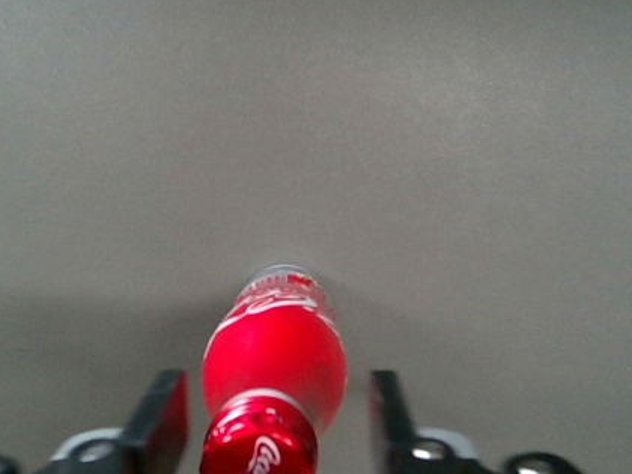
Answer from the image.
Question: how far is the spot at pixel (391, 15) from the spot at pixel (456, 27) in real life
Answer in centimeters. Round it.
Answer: About 4 cm, straight-line.

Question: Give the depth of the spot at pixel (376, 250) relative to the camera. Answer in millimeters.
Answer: Depth: 314 mm.

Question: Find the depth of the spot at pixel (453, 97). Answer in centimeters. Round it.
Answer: It's about 31 cm away.

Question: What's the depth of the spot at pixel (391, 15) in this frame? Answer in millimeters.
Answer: Somewhere near 306 mm.

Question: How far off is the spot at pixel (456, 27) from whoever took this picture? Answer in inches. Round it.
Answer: Depth: 12 in.

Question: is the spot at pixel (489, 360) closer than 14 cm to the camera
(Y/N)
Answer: N

